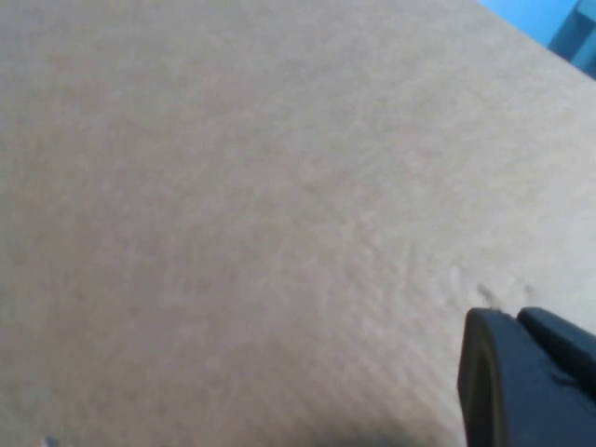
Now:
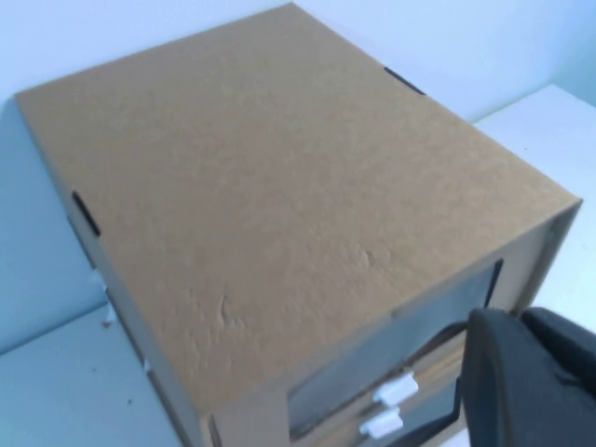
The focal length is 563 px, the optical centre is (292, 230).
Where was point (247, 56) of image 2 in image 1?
out of view
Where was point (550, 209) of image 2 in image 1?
out of view
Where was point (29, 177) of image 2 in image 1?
out of view
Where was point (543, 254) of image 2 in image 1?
out of view
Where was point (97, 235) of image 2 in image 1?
out of view
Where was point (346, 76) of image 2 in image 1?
out of view
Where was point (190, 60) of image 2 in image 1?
out of view
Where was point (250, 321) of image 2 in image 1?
out of view
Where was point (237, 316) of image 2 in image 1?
out of view
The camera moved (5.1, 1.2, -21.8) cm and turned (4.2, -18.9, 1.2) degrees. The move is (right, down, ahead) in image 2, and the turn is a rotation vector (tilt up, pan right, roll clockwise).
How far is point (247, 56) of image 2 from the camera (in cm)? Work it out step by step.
Same point in image 1: out of view, so can't triangulate
Depth ~ 52.8 cm
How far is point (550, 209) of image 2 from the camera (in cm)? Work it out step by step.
Same point in image 1: out of view, so can't triangulate
Depth ~ 38.2 cm
